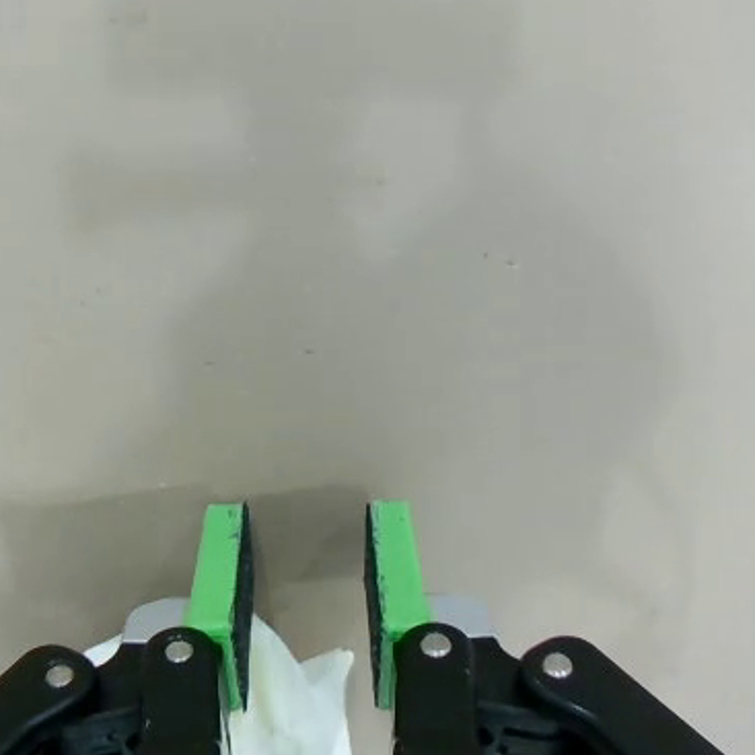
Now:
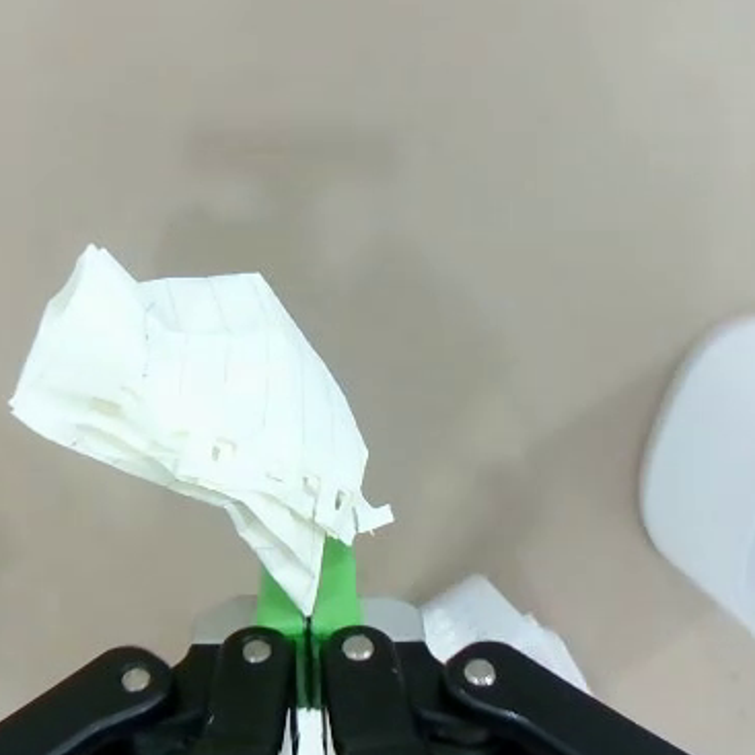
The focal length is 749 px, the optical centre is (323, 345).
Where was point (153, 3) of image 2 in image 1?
[702, 520]
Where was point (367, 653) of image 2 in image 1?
on the gripper
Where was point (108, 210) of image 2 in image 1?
hidden
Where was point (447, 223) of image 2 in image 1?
out of view
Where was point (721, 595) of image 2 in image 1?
out of view
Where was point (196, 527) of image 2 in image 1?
out of view
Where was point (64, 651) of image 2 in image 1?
out of view
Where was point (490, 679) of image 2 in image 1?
on the gripper
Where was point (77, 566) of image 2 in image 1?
out of view
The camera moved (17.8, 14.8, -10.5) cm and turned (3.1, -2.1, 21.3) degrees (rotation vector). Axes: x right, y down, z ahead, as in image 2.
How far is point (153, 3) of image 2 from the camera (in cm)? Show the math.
In image 1: (702, 520)
Lens distortion: too large to triangulate
Depth by eye ~ 26.7 cm
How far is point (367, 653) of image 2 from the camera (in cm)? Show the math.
In image 1: it moves with the camera, so can't triangulate
Depth by eye ~ 9.7 cm
